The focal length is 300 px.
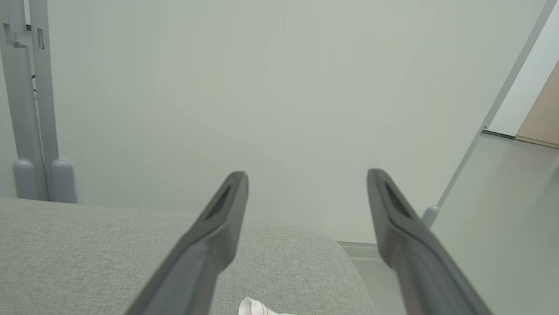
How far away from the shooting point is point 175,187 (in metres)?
0.724

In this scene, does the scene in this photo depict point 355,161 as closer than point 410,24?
No

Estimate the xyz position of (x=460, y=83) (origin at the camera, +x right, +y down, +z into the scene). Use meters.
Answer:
(0.439, -0.180, 0.697)

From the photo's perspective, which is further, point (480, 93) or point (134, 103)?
point (480, 93)

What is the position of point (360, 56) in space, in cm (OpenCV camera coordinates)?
(17.5, -21.8, 63.5)

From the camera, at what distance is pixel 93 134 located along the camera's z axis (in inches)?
25.12

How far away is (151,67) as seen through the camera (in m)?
0.590

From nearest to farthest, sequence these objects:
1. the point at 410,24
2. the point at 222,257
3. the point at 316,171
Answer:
the point at 222,257 → the point at 410,24 → the point at 316,171

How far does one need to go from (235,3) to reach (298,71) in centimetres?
17.7

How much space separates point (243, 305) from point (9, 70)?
0.623 meters

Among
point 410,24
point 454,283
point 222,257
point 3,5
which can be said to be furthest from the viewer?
point 410,24

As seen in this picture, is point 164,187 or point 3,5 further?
point 164,187

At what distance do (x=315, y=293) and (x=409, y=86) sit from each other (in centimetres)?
53.6

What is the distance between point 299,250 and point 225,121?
1.171 ft

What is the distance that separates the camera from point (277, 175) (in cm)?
74.9

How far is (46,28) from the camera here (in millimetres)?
535

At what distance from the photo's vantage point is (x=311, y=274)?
0.374m

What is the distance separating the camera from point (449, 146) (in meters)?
0.781

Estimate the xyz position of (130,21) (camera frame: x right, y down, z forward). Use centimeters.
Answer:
(-27.1, -24.6, 54.8)

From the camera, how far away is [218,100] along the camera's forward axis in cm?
63.9

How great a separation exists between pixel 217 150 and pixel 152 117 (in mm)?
152

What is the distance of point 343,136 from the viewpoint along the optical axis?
72.1 centimetres

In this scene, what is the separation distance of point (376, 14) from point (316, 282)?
1.726 feet
